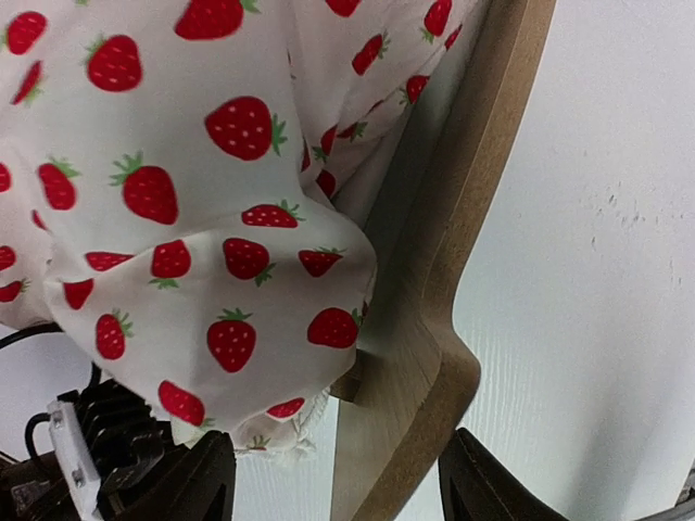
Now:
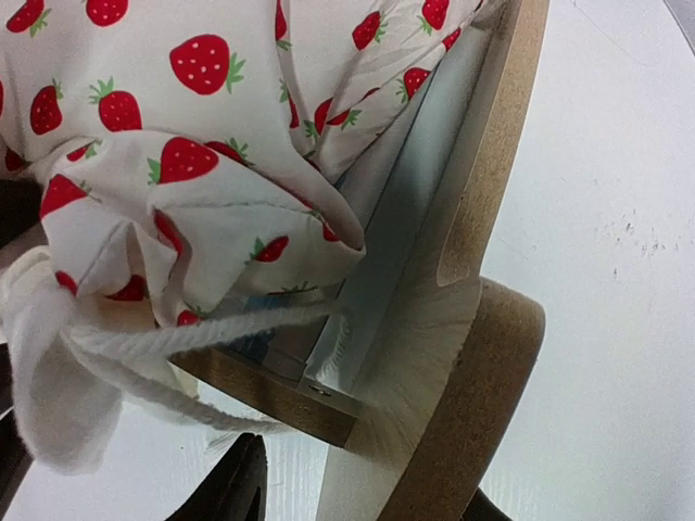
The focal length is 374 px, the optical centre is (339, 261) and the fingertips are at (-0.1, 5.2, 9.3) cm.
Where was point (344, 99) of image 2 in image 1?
[351, 117]
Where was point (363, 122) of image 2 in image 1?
[369, 132]
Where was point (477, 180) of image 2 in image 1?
[461, 211]
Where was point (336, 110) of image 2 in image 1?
[343, 127]
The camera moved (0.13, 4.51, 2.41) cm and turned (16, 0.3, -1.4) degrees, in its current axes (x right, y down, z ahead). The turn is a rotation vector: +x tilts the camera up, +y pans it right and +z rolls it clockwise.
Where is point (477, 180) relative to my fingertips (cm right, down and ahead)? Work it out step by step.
Match in image 1: (461, 211)
Lens distortion: small
Corrected for the turn = (461, 211) rotated by (-16, -0.3, 1.4) degrees = (459, 319)
Disparity in y = 319 − 180 = 139 px
Pixels from centre = 319 − 261 = 58 px
Depth = (focal length × move down − pixels from centre × move ahead) / disparity = (374 × 4.51 − 58 × 2.41) / 139 = (1686.74 − 139.78) / 139 = 1546.96 / 139 = 11.1 cm
Right of the camera ≈ 4.4 cm
Down from the camera ≈ -2.6 cm
Offset = (right, down, depth) − fingertips = (4.4, -2.6, 11.1) − (-0.1, 5.2, 9.3) = (4.5, -7.8, 1.8) cm
Between the fingers? no
